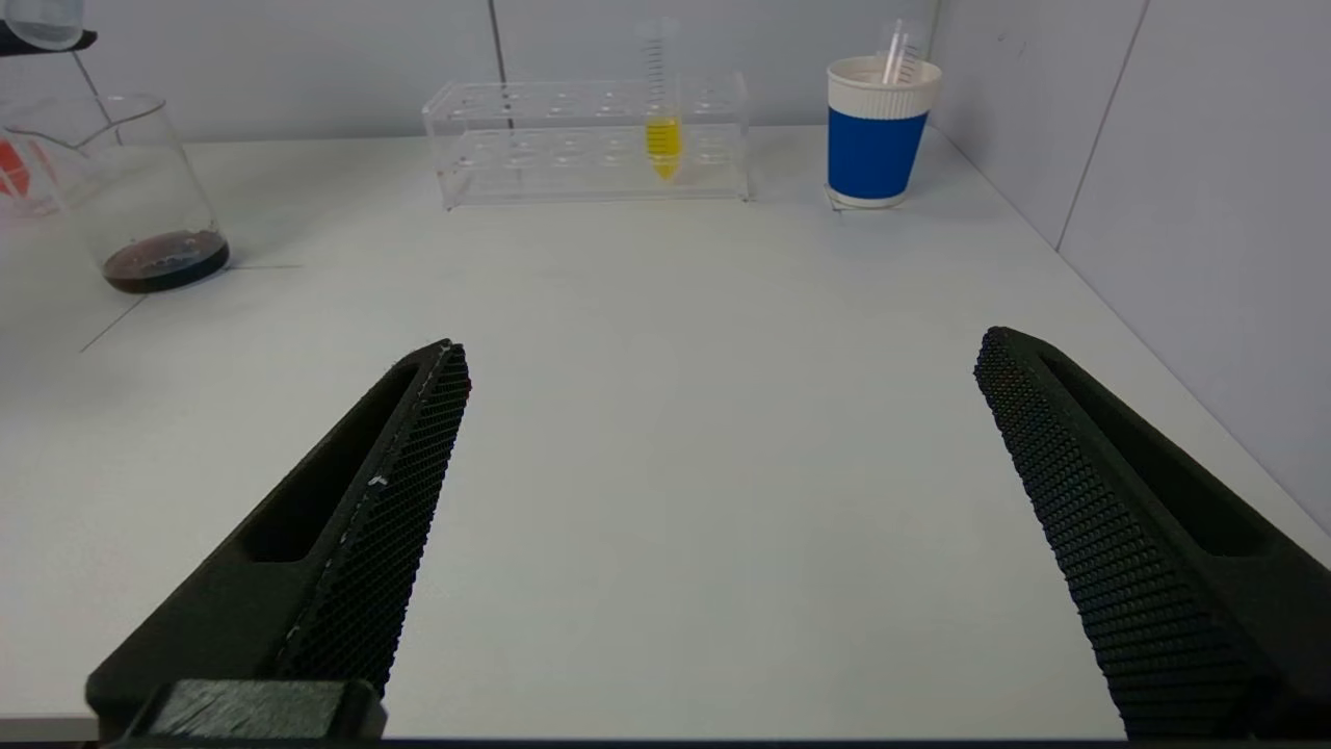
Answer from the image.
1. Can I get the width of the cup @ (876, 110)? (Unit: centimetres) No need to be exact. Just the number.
6
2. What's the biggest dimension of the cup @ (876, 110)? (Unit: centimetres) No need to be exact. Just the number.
10
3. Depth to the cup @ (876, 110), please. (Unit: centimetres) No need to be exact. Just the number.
45
